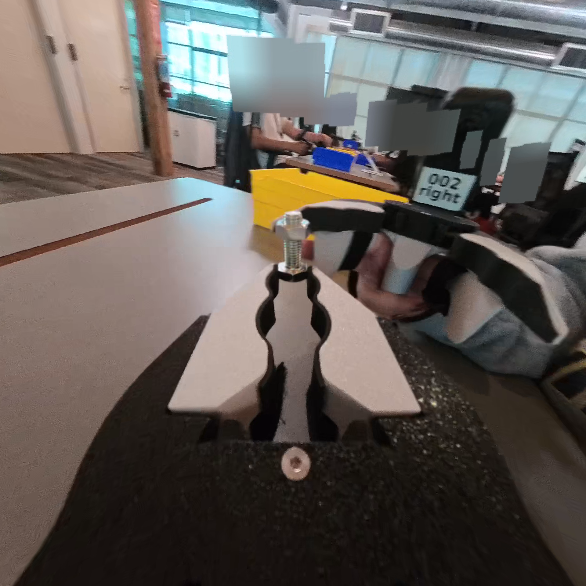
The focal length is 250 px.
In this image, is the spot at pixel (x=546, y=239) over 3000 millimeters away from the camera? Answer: no
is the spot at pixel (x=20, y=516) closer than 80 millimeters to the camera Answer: no
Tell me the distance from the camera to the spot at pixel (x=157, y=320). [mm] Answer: It's 239 millimeters away.
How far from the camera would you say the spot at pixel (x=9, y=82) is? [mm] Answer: Roughly 2639 millimeters.
